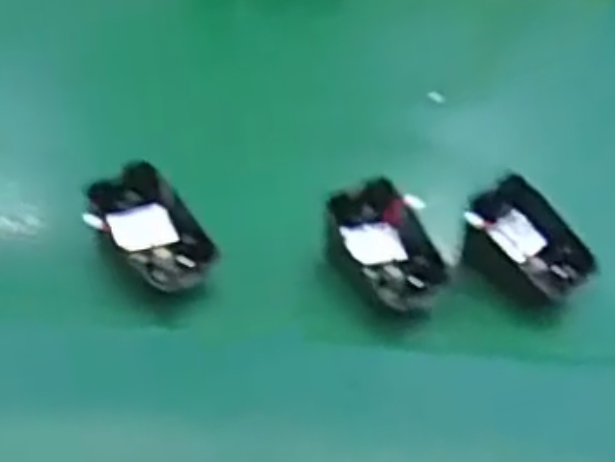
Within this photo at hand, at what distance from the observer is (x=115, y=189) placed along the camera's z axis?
0.51 meters

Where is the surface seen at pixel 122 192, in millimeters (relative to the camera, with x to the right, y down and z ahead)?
(-93, -19, 514)

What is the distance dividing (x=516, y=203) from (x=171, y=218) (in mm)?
179

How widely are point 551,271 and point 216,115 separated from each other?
34.5 centimetres

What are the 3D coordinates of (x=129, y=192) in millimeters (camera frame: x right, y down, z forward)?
(-90, -19, 515)

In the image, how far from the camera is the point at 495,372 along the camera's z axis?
1.691 feet

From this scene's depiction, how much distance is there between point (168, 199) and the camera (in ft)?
1.73

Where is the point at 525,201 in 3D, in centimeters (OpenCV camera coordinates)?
(11.2, -1.4, 54.8)

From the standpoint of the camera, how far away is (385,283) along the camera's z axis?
0.52m

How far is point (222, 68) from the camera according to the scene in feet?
2.62

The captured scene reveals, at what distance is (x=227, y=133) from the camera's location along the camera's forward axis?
0.80m

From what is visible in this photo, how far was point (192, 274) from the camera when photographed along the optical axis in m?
0.50

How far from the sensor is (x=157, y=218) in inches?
20.54

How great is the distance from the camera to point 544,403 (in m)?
0.51
